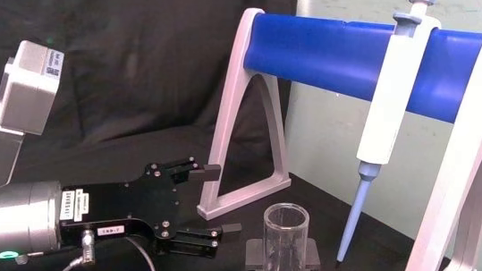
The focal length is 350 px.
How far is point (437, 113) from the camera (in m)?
0.278
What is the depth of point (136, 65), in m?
0.711
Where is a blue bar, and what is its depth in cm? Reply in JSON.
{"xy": [335, 55], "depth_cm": 35.0}
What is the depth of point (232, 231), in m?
0.317
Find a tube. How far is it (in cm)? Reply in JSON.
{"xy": [285, 232], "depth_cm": 13.1}
